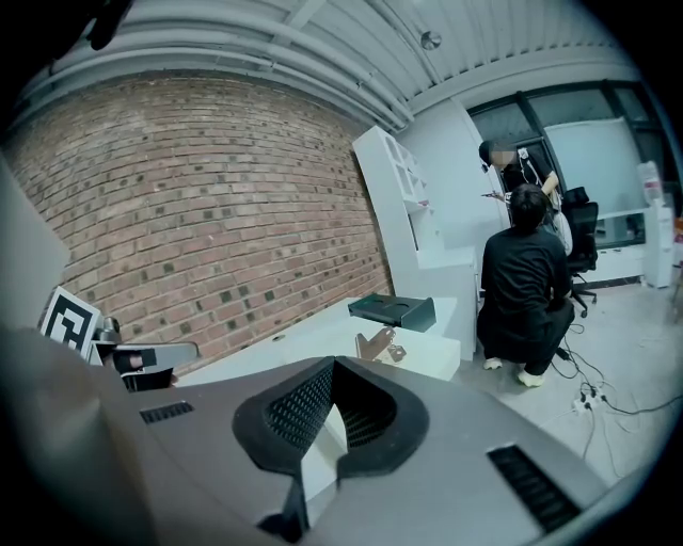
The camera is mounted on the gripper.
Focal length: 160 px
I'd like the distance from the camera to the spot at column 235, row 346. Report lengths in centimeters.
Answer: 58.1
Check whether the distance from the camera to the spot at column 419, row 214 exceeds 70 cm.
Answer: yes
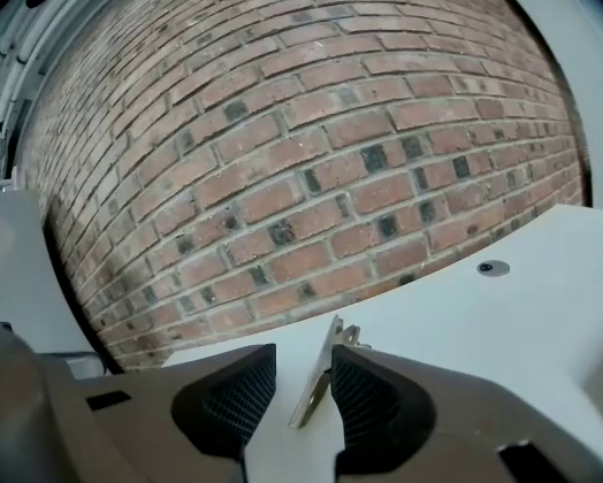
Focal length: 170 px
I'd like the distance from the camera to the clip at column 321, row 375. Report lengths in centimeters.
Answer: 16.0
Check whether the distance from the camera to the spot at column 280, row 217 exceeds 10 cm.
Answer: yes
